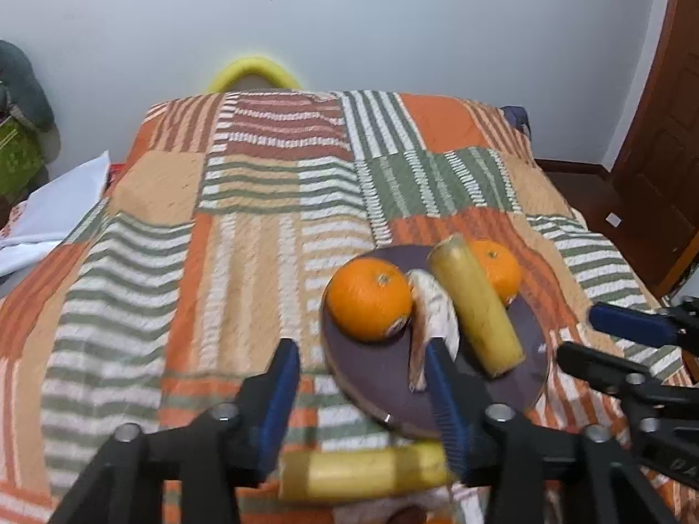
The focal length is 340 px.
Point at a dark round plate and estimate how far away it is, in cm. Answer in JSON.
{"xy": [370, 372], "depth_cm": 23.3}
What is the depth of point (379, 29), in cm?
105.4
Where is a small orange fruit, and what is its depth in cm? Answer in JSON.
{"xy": [367, 294], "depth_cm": 23.4}
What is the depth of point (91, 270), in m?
0.24
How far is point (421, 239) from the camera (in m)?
0.36
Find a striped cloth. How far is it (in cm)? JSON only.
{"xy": [241, 199], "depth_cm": 36.2}
